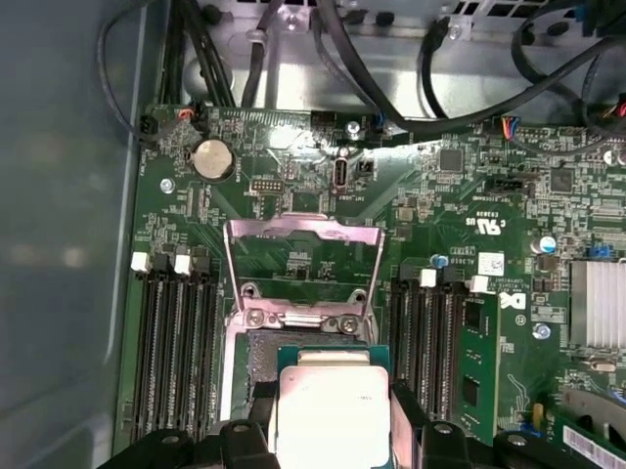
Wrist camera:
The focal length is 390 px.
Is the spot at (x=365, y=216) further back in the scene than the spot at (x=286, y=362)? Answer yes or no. yes
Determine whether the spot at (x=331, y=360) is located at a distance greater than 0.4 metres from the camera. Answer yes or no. no
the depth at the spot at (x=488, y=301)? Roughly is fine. The camera is 0.17 metres from the spot at (x=488, y=301).
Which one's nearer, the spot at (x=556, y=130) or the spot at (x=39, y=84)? It looks like the spot at (x=39, y=84) is nearer.
